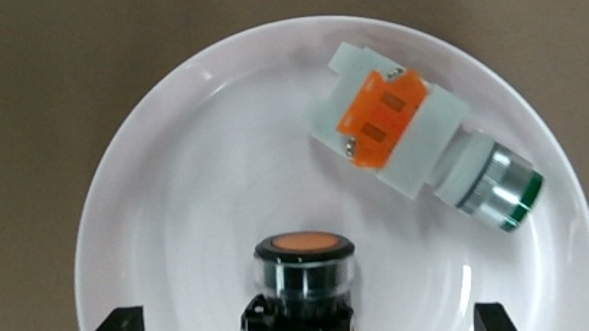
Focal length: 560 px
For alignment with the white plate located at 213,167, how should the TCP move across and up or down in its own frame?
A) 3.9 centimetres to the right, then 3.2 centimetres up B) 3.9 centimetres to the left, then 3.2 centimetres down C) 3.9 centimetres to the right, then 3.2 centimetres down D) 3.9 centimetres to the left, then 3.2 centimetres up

D)

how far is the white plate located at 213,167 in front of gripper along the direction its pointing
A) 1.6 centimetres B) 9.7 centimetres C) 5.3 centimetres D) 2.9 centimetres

C)

